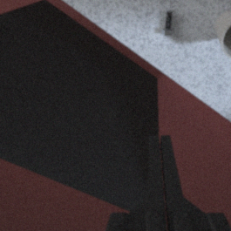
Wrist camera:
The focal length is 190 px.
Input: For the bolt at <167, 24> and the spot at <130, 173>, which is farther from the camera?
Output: That would be the spot at <130, 173>.
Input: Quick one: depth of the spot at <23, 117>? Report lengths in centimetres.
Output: About 59.5 cm from the camera.
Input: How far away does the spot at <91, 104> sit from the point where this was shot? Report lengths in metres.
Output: Close to 0.778 m.
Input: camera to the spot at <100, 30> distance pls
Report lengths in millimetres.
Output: Roughly 1140 mm.
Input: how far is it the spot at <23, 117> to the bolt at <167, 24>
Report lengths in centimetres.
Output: 46.8 cm
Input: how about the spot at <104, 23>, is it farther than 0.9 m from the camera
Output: No
